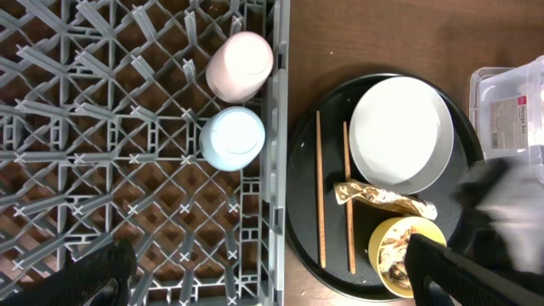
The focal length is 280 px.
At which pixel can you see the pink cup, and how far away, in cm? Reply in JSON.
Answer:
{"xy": [240, 65], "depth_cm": 30.0}

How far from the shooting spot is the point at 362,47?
445 mm

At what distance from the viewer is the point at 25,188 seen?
1.112 ft

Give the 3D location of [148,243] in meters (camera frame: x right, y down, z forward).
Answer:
(-0.163, 0.118, 0.359)

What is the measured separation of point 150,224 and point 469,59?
23.36 inches

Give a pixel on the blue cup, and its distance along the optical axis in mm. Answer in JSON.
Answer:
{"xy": [233, 138], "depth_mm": 280}

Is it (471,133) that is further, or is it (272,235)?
(471,133)

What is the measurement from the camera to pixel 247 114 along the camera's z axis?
284 mm

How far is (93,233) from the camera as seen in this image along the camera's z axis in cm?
35.3

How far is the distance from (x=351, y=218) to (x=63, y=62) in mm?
454

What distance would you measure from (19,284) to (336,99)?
19.36 inches

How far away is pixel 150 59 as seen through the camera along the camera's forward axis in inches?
14.68

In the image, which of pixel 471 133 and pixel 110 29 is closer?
pixel 110 29

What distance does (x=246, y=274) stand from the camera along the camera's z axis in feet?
1.295

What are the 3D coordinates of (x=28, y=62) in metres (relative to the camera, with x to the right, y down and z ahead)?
(-0.305, -0.114, 0.341)

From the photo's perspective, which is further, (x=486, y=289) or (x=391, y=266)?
(x=391, y=266)

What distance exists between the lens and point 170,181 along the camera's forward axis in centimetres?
37.9

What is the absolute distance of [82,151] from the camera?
354 millimetres

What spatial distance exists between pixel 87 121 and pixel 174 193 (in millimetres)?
144
